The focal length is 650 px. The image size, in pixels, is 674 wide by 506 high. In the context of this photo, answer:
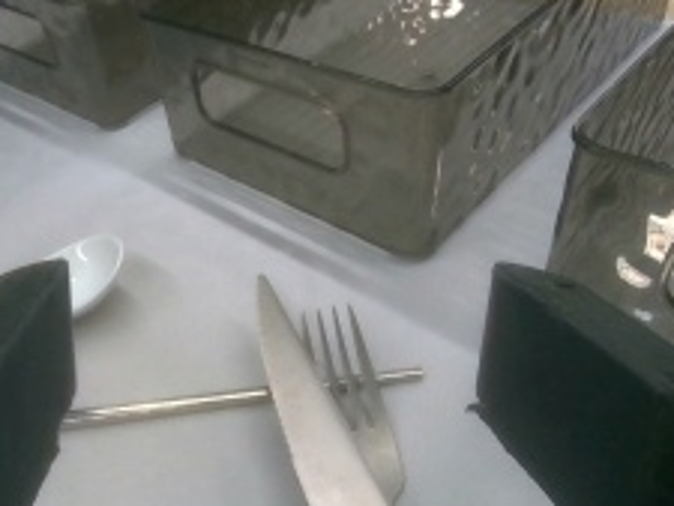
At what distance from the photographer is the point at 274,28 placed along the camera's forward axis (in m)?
0.362

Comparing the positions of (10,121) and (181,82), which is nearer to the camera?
(181,82)

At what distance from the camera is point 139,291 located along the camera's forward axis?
0.261 m

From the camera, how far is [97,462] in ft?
0.668

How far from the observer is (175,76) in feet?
0.965

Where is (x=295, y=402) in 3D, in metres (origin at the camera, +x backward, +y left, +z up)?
(-0.198, 0.013, -0.045)

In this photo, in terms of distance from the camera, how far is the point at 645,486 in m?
0.077

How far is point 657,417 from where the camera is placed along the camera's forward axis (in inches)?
2.95

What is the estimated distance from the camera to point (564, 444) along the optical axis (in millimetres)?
89

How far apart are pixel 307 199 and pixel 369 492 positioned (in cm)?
14.1

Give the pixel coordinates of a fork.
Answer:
(354, 384)

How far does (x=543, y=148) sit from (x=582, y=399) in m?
0.259

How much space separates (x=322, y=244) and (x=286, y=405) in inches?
3.87

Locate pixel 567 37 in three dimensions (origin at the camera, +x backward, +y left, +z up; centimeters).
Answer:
(-29.4, -9.4, 9.0)

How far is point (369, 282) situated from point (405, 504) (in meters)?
0.092

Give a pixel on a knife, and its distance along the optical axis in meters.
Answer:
(325,468), 0.183 meters

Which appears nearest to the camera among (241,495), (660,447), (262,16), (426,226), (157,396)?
(660,447)

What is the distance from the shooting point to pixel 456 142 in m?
0.246

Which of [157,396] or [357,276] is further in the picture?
[357,276]
